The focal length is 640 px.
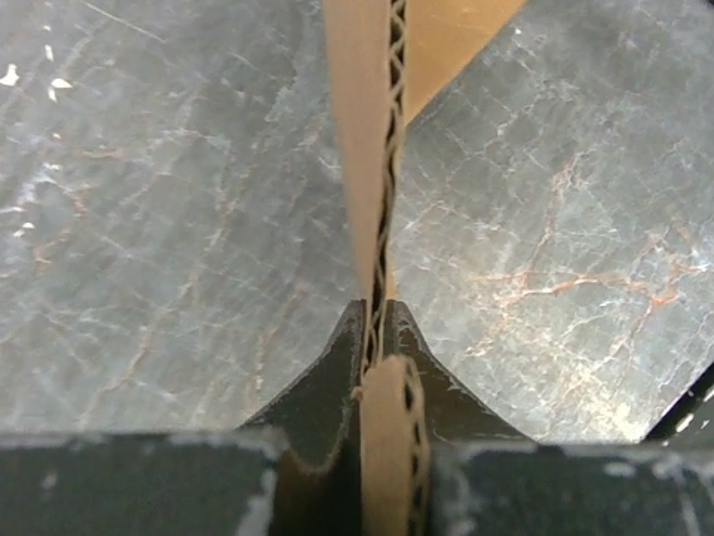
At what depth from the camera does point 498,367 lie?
0.32 m

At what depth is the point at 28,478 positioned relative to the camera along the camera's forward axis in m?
0.03

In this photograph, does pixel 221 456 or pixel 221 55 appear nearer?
pixel 221 456

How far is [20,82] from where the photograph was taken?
0.32 m

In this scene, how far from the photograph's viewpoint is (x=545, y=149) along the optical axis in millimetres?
327

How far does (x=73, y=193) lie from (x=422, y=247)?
174 millimetres

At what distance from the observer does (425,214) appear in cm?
32.3

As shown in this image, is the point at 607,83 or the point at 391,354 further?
the point at 607,83

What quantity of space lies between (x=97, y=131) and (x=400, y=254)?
0.533 ft

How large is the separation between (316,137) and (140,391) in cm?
15.0

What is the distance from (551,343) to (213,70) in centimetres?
22.0

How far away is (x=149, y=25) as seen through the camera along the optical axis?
1.067 ft

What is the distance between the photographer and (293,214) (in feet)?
1.05

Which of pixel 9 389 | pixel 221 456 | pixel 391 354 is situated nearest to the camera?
pixel 221 456

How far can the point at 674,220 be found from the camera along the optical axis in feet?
1.07

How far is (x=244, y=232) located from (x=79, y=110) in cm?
10.2

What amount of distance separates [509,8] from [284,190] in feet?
0.49

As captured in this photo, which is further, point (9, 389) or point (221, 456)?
point (9, 389)

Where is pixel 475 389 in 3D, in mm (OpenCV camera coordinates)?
(59, 60, 318)

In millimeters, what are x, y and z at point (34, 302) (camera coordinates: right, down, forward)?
(-154, 16, 315)

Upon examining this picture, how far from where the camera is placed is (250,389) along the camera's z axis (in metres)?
0.32

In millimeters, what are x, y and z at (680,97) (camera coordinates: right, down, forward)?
(174, -92, 331)

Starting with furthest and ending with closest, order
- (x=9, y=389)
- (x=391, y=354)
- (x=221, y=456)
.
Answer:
(x=9, y=389) > (x=391, y=354) > (x=221, y=456)
